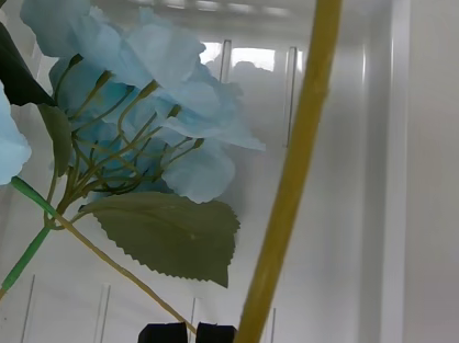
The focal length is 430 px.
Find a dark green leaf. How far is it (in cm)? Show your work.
Location: (163, 233)
Edges: (97, 218), (234, 246)
Size in pixels = √((234 − 97)² + (246 − 218)²) = 140 px
Real size ≈ 9.1 cm
Depth = focal length × real size / size in pixels = 430 × 9.1 / 140 = 27.9 cm
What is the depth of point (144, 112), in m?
0.202
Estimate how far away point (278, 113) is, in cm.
29.9
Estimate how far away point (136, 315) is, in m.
0.276
